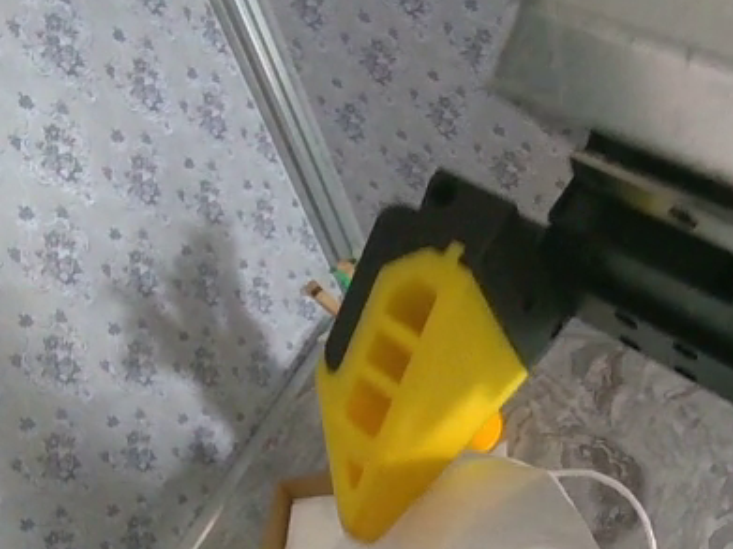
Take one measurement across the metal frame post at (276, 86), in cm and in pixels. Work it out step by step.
Actual size ≈ 5.3 cm
Endpoints: (253, 97), (297, 77)
Apparent size = √((297 - 253)² + (97 - 77)²) = 48 px
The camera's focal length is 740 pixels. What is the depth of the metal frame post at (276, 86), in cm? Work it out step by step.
Depth = focal length · actual size / apparent size = 740 · 5.3 / 48 = 81.7 cm
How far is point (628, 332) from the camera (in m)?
0.176
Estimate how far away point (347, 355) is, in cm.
15.4
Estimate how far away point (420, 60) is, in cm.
73.7
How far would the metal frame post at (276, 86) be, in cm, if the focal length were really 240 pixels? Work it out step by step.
Depth = focal length · actual size / apparent size = 240 · 5.3 / 48 = 26.5 cm
